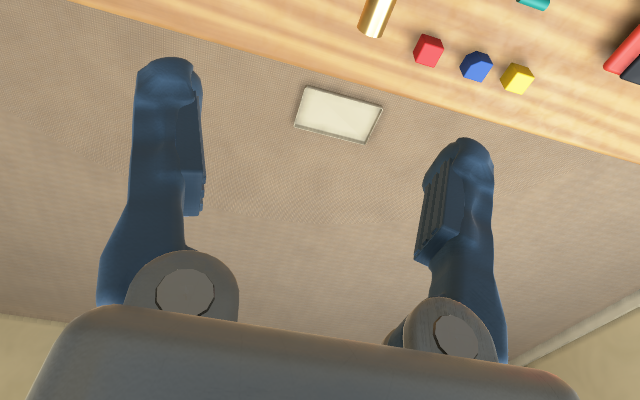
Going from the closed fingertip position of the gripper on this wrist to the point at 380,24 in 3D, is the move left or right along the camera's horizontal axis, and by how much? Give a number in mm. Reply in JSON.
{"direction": "right", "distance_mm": 66}

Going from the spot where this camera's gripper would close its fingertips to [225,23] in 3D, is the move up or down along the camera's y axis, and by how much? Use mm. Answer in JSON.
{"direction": "up", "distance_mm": 302}

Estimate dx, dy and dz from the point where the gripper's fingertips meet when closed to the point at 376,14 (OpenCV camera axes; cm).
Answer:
(6.0, -17.9, 30.2)

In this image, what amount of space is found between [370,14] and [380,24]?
0.052ft

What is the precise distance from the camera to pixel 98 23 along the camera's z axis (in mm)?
1513

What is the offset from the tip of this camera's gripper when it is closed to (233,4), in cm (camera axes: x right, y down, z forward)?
(-15.5, -32.4, 56.8)

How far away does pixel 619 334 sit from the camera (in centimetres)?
292.8

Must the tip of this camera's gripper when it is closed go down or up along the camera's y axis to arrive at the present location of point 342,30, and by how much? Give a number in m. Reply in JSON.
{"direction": "up", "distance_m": 0.290}

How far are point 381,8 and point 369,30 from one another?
0.087 feet

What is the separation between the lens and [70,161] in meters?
2.06

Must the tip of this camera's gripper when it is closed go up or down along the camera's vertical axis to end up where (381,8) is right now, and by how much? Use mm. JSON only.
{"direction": "up", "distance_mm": 183}

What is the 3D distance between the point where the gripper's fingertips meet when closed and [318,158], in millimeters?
1878

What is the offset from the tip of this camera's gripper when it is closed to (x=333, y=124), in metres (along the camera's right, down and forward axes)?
(0.062, -0.332, 1.706)

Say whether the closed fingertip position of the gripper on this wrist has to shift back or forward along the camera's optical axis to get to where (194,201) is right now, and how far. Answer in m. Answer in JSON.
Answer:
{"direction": "back", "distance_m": 0.030}

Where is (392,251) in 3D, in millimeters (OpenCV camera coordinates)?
(479, 340, 2569)

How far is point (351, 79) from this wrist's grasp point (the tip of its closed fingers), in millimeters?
709

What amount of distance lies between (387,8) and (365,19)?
0.03m

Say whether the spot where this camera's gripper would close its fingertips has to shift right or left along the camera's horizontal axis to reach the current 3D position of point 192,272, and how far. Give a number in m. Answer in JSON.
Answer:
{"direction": "left", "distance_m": 0.023}

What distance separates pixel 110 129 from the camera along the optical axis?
1.89 meters

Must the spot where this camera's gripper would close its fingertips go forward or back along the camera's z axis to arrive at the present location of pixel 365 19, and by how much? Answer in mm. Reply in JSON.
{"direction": "forward", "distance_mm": 310}
